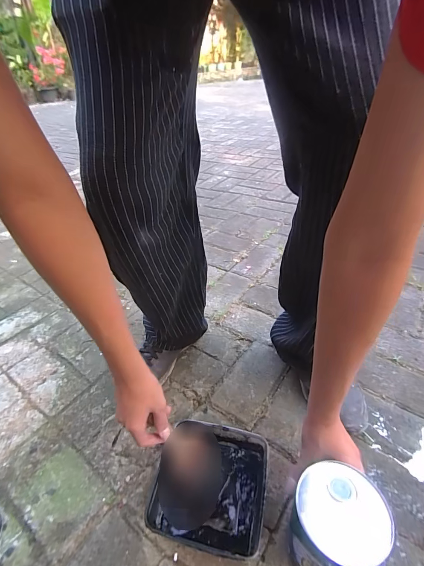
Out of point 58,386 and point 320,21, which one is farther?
point 58,386

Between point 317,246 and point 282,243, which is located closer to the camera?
point 317,246

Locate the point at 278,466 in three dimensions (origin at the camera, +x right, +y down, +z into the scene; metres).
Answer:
(0.111, 0.306, 0.482)

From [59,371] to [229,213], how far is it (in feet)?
3.22

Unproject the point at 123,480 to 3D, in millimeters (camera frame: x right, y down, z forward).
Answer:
(-145, 327, 474)

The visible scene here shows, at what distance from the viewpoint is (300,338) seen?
1.598ft

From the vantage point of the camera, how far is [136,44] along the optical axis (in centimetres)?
30.4

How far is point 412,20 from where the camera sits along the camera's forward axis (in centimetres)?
15.4

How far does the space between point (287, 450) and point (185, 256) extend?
378 millimetres

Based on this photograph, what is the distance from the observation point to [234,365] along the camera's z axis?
0.67 meters

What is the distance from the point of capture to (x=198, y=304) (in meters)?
0.59

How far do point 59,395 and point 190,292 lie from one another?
0.37m

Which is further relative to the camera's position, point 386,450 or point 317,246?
point 386,450

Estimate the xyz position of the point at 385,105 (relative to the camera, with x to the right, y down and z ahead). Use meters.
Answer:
(0.113, -0.116, 0.197)

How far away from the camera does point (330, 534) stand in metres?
0.31

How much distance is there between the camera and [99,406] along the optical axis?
1.932 ft

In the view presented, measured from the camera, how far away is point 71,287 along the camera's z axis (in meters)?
0.30

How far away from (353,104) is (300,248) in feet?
0.62

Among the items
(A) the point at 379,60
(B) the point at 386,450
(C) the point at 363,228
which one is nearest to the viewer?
(C) the point at 363,228

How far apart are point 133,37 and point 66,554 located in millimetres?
648

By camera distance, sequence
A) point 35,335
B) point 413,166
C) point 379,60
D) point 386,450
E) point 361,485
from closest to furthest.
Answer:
point 413,166 → point 379,60 → point 361,485 → point 386,450 → point 35,335

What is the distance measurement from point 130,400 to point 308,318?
0.30 meters

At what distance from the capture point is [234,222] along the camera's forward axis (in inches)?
52.01
